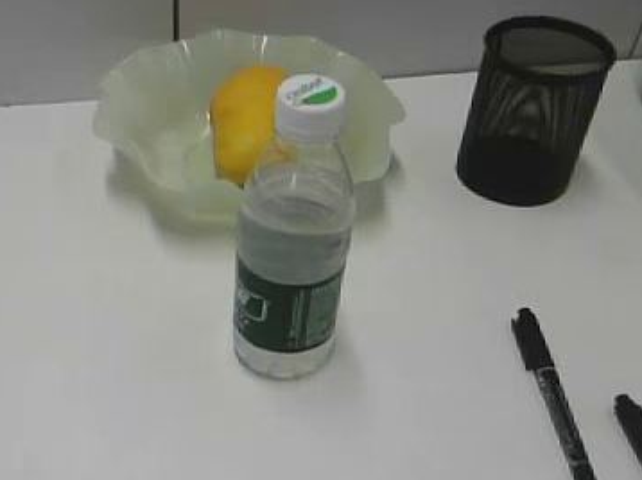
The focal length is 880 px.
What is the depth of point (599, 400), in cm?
49.5
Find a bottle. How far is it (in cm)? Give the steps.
Location: (296, 215)
Edges: (239, 217), (349, 235)
Apparent size = √((349 - 239)² + (235 - 217)²) = 111 px
Actual size ≈ 5.5 cm
Depth = focal length · actual size / apparent size = 880 · 5.5 / 111 = 43.6 cm
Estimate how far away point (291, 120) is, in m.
0.398
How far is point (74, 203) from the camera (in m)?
0.619
